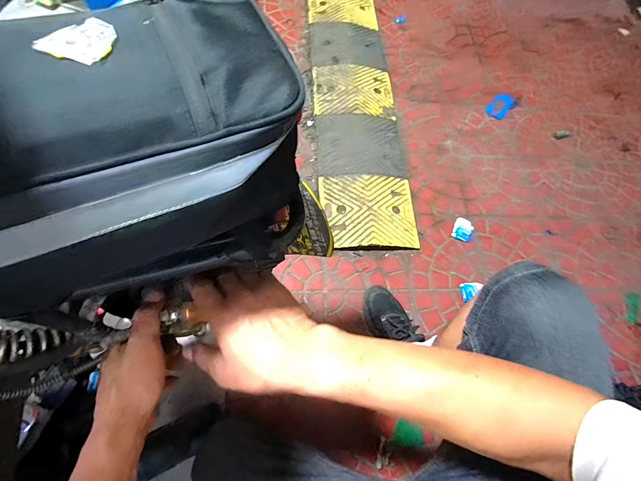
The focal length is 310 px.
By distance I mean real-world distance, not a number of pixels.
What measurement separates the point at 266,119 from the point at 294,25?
1.35 m

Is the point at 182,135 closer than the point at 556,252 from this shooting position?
Yes

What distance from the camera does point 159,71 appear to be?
0.19 meters

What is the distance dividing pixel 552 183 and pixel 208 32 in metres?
1.30

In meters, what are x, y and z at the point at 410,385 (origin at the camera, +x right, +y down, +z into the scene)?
(0.077, 0.125, 0.270)

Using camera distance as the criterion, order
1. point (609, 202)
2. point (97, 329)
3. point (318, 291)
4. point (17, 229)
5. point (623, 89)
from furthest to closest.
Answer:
point (623, 89)
point (609, 202)
point (318, 291)
point (97, 329)
point (17, 229)

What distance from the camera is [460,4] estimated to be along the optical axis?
1508 mm

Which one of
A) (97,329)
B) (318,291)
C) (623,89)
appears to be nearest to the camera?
(97,329)

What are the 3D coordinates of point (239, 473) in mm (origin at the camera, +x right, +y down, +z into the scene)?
(-124, 357, 480)

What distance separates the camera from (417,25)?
143.2 centimetres

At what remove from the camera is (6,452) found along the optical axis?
1.314 feet

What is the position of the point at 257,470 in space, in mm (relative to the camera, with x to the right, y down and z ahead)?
(-97, 354, 481)

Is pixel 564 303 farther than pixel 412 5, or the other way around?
pixel 412 5

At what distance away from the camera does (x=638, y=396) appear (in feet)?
2.51

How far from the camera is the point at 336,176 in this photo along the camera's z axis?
39.31 inches

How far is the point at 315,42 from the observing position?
1.25 m

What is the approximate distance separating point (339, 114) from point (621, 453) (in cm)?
105.3

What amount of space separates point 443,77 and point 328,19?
531 mm

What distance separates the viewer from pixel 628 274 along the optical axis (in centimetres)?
102.8

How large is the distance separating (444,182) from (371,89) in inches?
17.11

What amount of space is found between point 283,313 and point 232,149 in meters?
0.17

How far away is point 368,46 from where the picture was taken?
4.157 ft

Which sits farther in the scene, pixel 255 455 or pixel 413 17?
pixel 413 17
